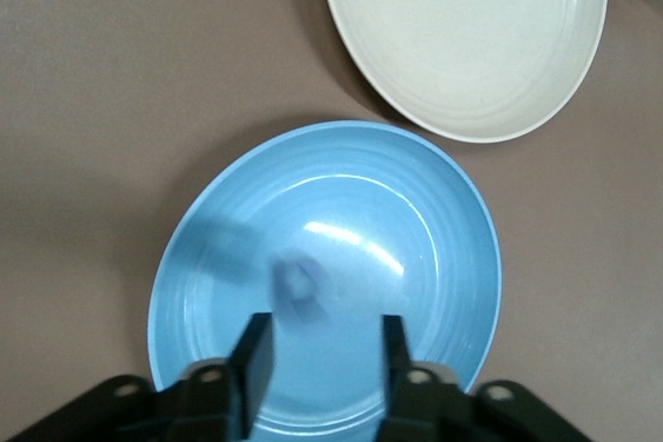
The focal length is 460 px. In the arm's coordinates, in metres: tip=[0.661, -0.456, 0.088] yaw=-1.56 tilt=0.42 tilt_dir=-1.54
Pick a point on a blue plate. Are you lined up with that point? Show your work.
Blue plate: pixel (330, 246)
Spot straight below the gripper: (269, 286)
Gap right in the image: about 0.035 m
Gap up in the image: about 0.018 m
Image right, in the arm's axes = (cos(yaw), sin(yaw)) = (cos(-1.56), sin(-1.56)) = (0.011, -1.000)
Image up, in the arm's axes = (-sin(yaw), cos(yaw)) = (1.000, 0.011)
Move = gap right * image right + gap up * image up = 0.035 * (0.011, -1.000) + 0.018 * (1.000, 0.011) = (0.018, -0.035) m
Target = tip + move = (0.661, -0.456) + (0.018, -0.035) = (0.679, -0.491) m
Distance to move = sqrt(0.018^2 + (-0.035)^2) = 0.039 m
Lined up (within 0.02 m)? 0.039 >= 0.02, so no
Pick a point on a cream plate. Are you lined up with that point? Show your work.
Cream plate: pixel (463, 5)
Spot straight below the gripper: (269, 286)
Gap right in the image: about 0.124 m
Gap up in the image: about 0.159 m
Image right, in the arm's axes = (cos(yaw), sin(yaw)) = (cos(-1.56), sin(-1.56)) = (0.011, -1.000)
Image up, in the arm's axes = (-sin(yaw), cos(yaw)) = (1.000, 0.011)
Move = gap right * image right + gap up * image up = 0.124 * (0.011, -1.000) + 0.159 * (1.000, 0.011) = (0.160, -0.122) m
Target = tip + move = (0.661, -0.456) + (0.160, -0.122) = (0.821, -0.578) m
Distance to move = sqrt(0.160^2 + (-0.122)^2) = 0.201 m
Lined up (within 0.02 m)? 0.201 >= 0.02, so no
